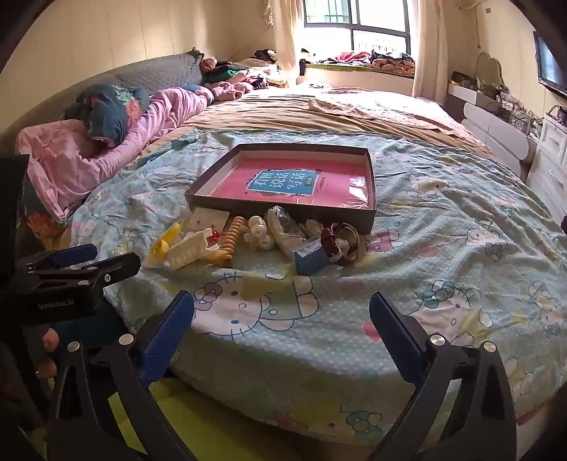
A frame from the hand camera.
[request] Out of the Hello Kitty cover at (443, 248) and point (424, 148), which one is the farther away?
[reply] I'd go with point (424, 148).
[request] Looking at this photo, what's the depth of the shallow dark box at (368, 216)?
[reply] Its depth is about 0.269 m.
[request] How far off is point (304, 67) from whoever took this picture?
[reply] Somewhere near 2.232 m.
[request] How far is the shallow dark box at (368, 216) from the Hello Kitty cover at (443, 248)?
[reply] Close to 0.125 m.
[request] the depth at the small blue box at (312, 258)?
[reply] I'd say 0.237 m.
